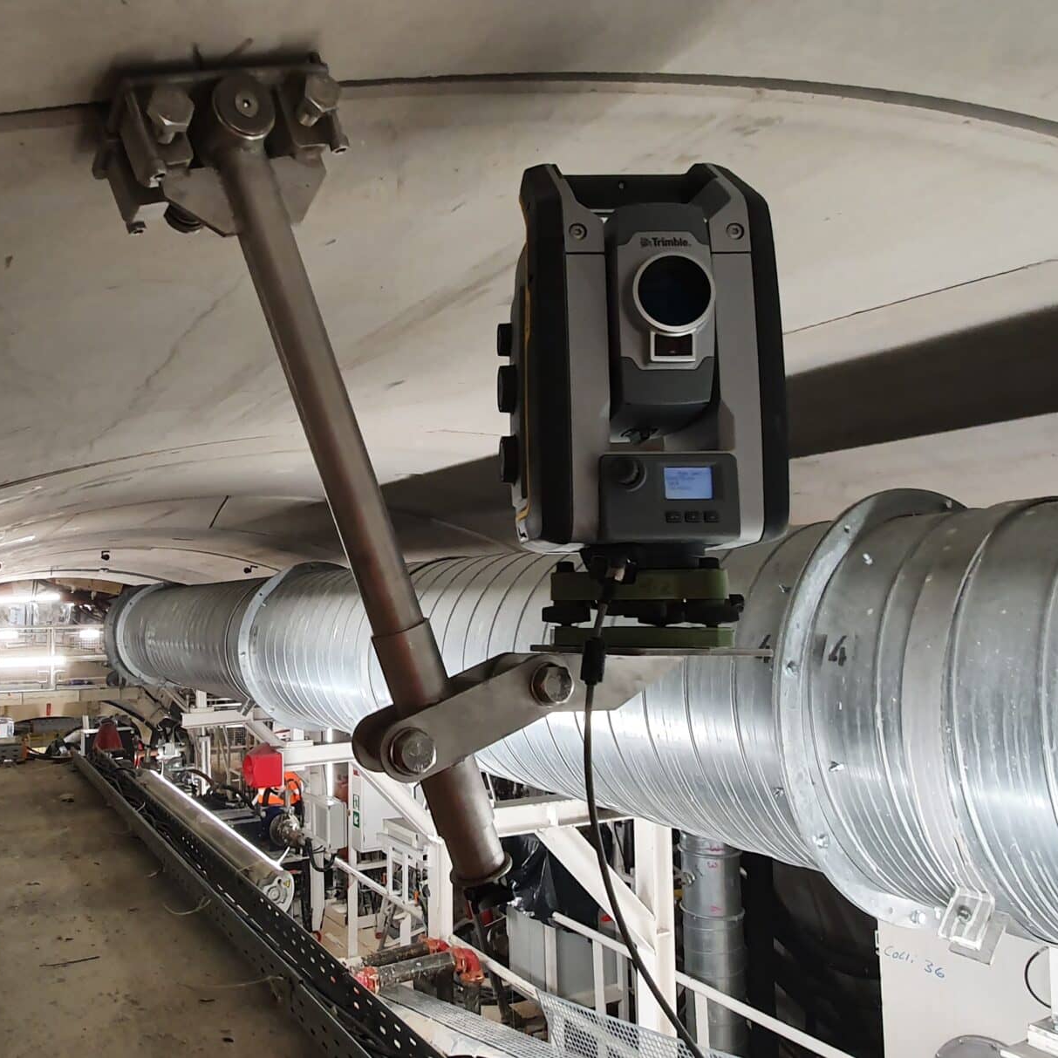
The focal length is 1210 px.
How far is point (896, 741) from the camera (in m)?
1.195
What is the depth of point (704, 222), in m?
0.969
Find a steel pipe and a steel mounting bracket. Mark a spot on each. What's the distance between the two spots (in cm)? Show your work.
Steel pipe: pixel (344, 463), depth ≈ 97.7 cm
Steel mounting bracket: pixel (188, 128), depth ≈ 95.5 cm
Gap in the image plane ≈ 29.0 cm
Depth gap = 97.7 - 95.5 = 2.2 cm
Distance = √(gap in the image plane² + depth gap²) = √(29.0² + 2.2²) = 29.1 cm
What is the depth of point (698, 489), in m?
0.966
